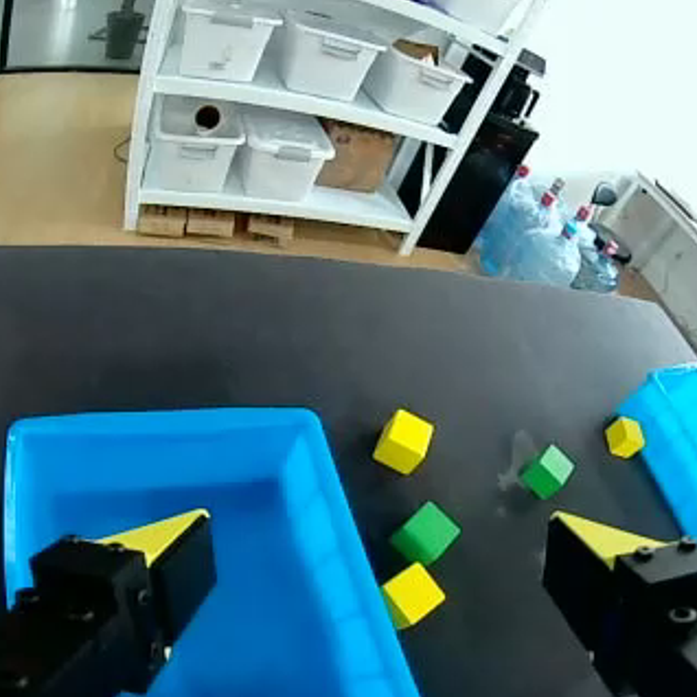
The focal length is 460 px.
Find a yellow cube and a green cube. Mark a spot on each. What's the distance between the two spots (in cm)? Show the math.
Yellow cube: at (404, 446), depth ≈ 31.7 cm
Green cube: at (428, 533), depth ≈ 27.8 cm
Offset in the image plane ≈ 5.2 cm
Depth offset = 31.7 - 27.8 = 3.9 cm
Straight-line distance = √(offset in the image plane² + depth offset²) = √(5.2² + 3.9²) = 6.5 cm
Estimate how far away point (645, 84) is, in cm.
202.6
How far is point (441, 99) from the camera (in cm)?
139.6
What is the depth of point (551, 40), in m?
1.771
